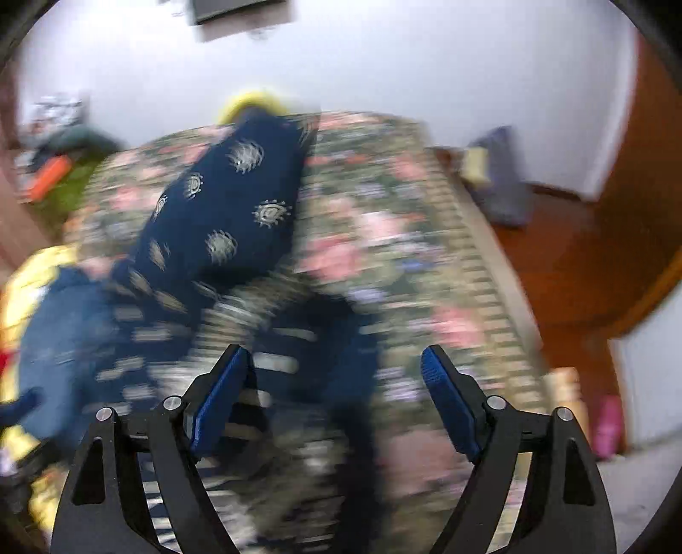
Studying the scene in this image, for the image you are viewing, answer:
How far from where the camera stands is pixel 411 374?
0.21 metres

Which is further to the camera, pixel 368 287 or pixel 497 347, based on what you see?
pixel 368 287

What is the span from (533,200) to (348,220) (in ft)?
4.99

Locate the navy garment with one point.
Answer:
(230, 209)

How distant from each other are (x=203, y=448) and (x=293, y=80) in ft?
4.00

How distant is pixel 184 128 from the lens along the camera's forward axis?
1004mm

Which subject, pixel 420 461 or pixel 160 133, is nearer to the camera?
pixel 420 461

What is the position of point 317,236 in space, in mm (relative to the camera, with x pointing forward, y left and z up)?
(317, 19, 55)

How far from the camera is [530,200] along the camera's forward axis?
119.0cm

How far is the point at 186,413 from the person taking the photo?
6.6 cm

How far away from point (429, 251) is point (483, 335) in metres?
0.13

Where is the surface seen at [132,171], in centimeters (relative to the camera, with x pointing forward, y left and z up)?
(36.8, 39.1, 21.3)

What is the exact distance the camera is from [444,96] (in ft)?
2.89

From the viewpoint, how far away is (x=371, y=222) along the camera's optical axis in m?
0.34

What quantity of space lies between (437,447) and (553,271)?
3.948 feet

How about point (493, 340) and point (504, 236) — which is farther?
point (504, 236)

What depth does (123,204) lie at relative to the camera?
34.3 cm

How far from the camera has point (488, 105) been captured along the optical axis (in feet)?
2.86
